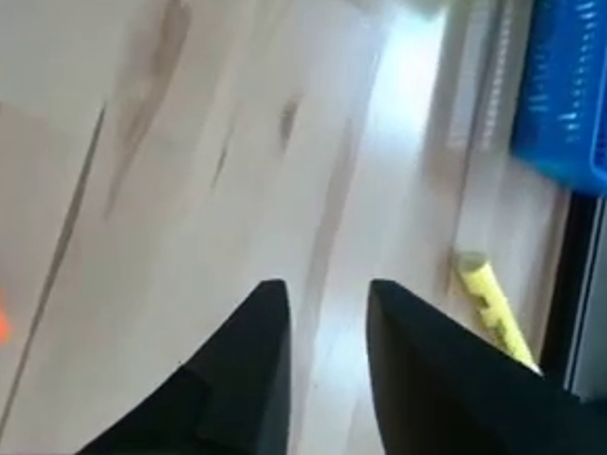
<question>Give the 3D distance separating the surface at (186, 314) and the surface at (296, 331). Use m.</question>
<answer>0.062</answer>
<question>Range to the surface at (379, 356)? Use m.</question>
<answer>0.100</answer>
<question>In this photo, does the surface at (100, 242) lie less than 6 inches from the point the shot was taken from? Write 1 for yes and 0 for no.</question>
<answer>0</answer>
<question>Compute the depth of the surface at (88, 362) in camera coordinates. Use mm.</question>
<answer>237</answer>
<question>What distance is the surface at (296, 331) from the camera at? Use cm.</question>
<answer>30.8</answer>
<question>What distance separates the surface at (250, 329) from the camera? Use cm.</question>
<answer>8.6</answer>
